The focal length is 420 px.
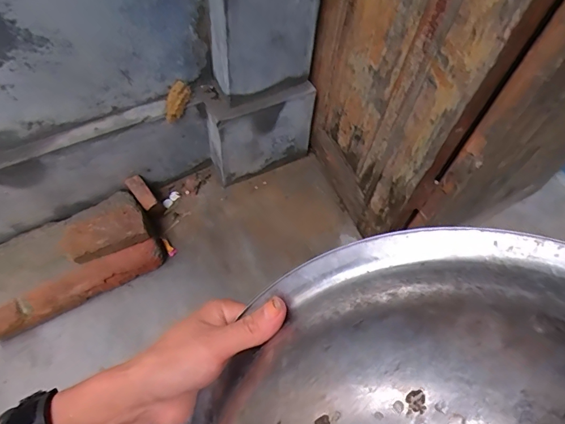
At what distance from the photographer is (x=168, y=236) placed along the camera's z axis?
4.682 ft

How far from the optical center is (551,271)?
23.6cm

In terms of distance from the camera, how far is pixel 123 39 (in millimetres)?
1065

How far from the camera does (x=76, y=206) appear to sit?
1.378 m

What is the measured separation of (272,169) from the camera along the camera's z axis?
4.979ft

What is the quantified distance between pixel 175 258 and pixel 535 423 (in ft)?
4.399

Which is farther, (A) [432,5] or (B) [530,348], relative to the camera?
(A) [432,5]

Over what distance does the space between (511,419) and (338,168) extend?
1.242 meters

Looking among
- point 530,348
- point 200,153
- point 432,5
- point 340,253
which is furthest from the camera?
point 200,153

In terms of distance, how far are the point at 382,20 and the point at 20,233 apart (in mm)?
1281

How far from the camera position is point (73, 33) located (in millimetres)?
990

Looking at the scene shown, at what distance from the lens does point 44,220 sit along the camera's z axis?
1359 mm

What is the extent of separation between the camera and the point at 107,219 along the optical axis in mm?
1252

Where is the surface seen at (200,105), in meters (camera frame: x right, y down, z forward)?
(-0.250, -0.324, 1.262)

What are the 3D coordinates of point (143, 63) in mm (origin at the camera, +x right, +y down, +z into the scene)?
(-385, -412, 1139)

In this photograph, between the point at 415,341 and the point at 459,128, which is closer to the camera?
the point at 415,341

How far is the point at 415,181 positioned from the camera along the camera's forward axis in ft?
3.311

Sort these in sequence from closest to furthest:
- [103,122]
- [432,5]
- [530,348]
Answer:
[530,348]
[432,5]
[103,122]

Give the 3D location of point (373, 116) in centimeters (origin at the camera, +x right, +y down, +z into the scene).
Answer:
(23.7, -25.1, 110.4)

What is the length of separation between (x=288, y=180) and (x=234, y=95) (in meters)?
0.405

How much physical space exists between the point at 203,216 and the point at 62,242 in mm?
456

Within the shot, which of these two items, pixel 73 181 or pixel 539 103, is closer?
pixel 539 103

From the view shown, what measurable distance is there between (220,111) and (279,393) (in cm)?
112.0
